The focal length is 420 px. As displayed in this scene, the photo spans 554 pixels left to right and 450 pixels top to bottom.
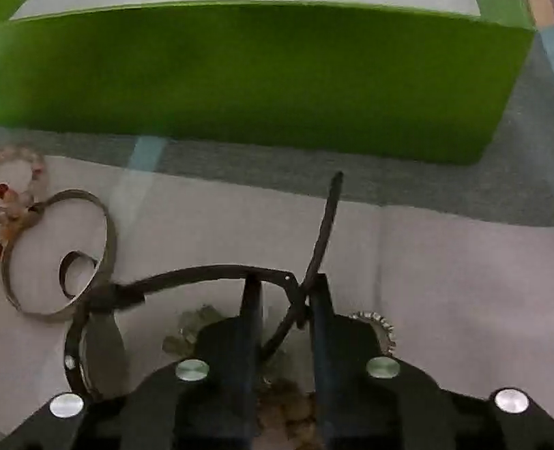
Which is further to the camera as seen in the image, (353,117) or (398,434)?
(353,117)

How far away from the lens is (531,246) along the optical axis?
14.5 centimetres

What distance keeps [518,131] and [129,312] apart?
187 millimetres

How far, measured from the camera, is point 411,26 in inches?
4.42

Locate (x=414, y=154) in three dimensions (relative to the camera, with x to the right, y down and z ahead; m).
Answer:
(0.057, -0.029, 0.167)

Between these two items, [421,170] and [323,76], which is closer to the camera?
[323,76]

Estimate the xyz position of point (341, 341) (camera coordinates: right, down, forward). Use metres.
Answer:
(0.014, 0.027, 0.093)

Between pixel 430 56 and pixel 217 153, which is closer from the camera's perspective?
pixel 430 56

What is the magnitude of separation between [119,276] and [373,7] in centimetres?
13.4

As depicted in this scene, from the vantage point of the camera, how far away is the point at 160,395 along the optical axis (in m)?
0.073

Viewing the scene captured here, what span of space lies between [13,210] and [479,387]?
0.211 meters

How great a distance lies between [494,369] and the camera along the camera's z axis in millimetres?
126

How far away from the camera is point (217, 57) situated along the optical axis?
5.42 inches

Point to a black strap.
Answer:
(294, 319)

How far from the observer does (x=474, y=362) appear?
0.129m

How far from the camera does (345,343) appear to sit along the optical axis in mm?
92

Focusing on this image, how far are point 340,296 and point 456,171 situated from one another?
0.074m

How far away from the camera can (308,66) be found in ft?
0.442
